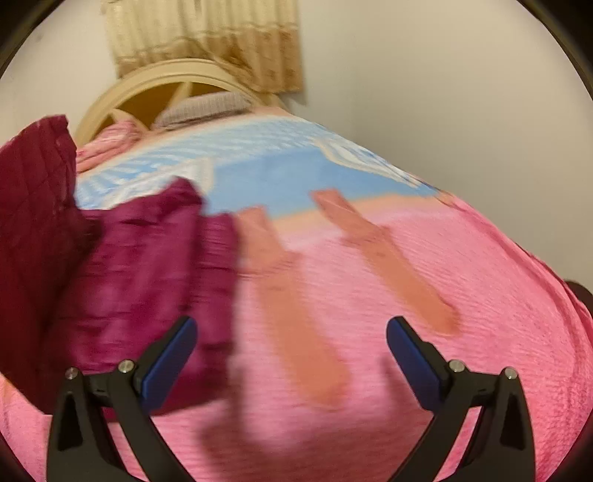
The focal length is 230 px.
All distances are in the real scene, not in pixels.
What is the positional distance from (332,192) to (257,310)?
229 mm

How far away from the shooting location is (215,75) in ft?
3.784

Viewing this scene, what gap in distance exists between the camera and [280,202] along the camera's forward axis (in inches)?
12.90

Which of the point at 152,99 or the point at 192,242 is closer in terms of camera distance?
the point at 192,242

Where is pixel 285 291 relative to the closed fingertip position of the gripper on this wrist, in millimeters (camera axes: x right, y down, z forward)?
(-6, -1, 80)

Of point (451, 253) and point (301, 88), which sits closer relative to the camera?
point (451, 253)

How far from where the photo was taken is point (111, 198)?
1.417 feet

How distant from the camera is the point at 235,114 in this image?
1143 mm

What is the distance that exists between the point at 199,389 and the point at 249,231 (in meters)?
0.194

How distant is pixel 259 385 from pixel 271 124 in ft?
2.988

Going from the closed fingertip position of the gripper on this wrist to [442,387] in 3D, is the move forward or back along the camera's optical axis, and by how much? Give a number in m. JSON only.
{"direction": "back", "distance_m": 0.075}

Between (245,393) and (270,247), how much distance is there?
15.8 cm

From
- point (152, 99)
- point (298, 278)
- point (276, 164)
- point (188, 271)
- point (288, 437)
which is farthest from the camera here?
point (152, 99)

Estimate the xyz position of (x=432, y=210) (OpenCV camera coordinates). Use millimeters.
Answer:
(227, -69, 307)

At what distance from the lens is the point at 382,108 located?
121.0 cm

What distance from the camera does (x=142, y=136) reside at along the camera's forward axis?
1187mm

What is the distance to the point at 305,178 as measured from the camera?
1.277 feet

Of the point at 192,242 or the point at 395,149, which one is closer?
the point at 192,242

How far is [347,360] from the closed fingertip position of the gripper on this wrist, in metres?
0.067

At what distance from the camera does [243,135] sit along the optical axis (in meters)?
0.692

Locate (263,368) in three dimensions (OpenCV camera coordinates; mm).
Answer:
(-20, 87, 154)

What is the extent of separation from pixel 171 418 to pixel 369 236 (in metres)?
0.273

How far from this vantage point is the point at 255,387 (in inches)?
5.63

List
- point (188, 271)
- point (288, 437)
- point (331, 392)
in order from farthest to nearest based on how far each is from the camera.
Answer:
point (188, 271) → point (331, 392) → point (288, 437)

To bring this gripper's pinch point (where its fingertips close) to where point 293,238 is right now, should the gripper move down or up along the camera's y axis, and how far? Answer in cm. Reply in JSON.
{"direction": "up", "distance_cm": 5.3}

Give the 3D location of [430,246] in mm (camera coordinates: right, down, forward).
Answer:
(175, -8, 244)

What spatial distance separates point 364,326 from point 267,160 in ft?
1.351
